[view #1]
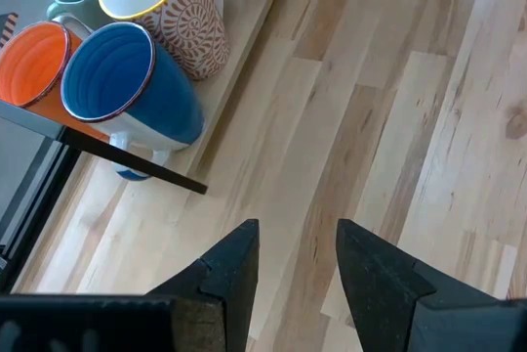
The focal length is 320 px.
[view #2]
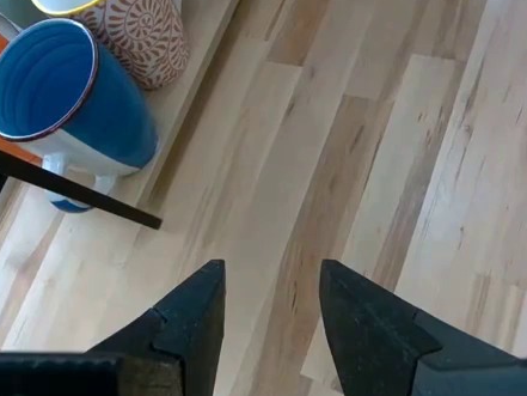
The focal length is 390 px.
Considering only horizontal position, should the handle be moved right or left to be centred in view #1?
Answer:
Right.
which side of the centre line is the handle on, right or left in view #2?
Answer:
Left.
